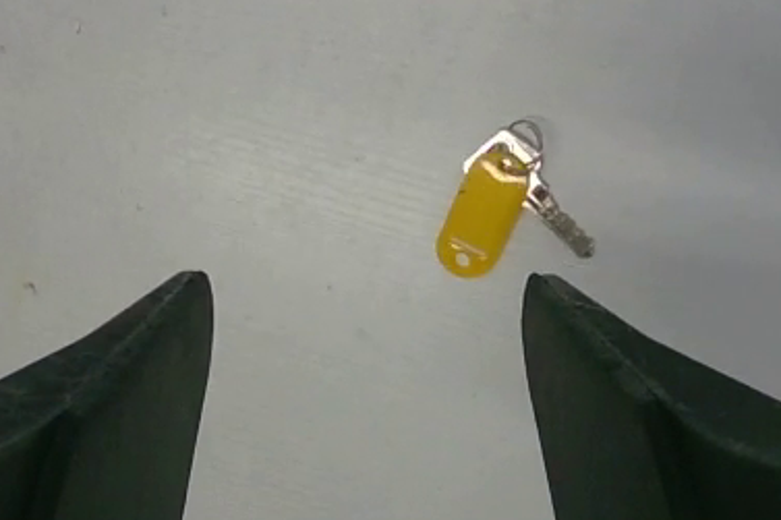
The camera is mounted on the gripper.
### how much distance between gripper fingers and the yellow key
(Unit: cm)
14.4

